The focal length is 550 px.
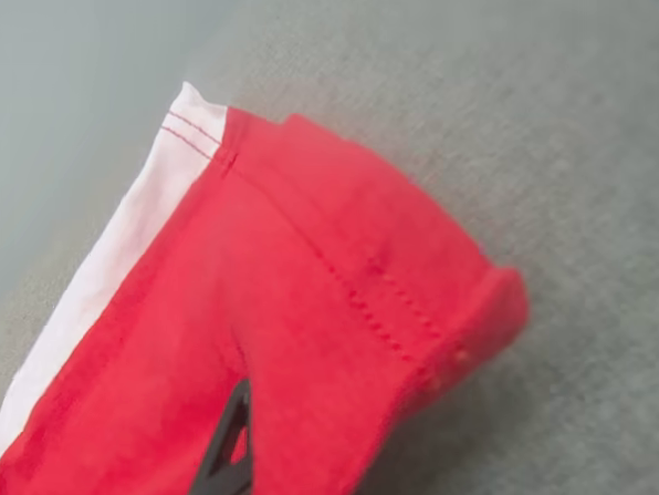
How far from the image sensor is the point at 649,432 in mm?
93

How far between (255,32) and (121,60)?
0.343 m

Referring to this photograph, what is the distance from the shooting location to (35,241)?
65.5cm

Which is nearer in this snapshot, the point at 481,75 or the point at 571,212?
the point at 571,212

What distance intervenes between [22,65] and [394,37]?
1.611 feet

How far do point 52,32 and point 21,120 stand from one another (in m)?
0.101

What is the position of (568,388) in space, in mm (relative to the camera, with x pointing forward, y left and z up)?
(103, -43, -26)

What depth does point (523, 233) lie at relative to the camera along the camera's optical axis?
12.6cm

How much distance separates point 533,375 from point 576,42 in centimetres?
8.5

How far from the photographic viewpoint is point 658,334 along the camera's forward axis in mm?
99

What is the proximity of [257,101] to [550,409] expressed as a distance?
0.609 feet

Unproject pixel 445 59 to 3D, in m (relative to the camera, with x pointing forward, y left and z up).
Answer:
(0.174, -0.034, 0.056)

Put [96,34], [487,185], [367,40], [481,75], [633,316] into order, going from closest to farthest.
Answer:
[633,316]
[487,185]
[481,75]
[367,40]
[96,34]

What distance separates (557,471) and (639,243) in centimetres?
4.5

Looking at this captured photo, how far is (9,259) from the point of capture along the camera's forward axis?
25.94 inches

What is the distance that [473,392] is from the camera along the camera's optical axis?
0.114 metres

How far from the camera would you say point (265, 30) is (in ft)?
0.938

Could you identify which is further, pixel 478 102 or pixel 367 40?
pixel 367 40

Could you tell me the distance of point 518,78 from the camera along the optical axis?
0.150 meters

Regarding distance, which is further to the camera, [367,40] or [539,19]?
[367,40]

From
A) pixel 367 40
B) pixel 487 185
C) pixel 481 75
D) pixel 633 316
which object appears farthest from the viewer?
pixel 367 40

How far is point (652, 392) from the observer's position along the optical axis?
95 millimetres

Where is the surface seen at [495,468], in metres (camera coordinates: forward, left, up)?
(0.103, -0.031, -0.041)
